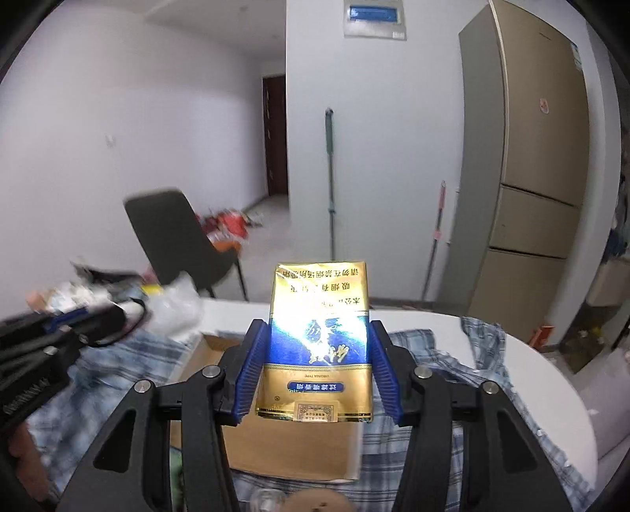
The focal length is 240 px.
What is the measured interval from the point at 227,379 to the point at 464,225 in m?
1.26

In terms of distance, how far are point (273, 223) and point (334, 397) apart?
302.0 centimetres

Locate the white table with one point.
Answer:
[551, 386]

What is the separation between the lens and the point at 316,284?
12.7 centimetres

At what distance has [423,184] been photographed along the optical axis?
1140 millimetres

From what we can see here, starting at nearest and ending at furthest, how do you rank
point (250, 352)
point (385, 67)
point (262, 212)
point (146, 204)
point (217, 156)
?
point (250, 352), point (146, 204), point (385, 67), point (217, 156), point (262, 212)

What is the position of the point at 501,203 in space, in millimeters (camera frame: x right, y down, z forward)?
(677, -217, 662)

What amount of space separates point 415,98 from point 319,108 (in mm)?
502

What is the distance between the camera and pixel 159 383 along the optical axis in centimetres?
26.7

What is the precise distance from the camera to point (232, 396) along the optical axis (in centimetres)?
6.7

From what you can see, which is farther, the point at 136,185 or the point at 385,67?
the point at 136,185

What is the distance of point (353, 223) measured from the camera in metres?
1.33

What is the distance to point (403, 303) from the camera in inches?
59.36

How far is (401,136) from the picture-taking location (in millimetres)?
1049

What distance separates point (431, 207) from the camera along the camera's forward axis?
1.19 m

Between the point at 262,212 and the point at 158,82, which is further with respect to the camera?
the point at 262,212

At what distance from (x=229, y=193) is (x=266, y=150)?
52.55 inches

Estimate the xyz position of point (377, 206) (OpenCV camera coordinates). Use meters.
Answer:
(0.346, -0.307, 1.253)
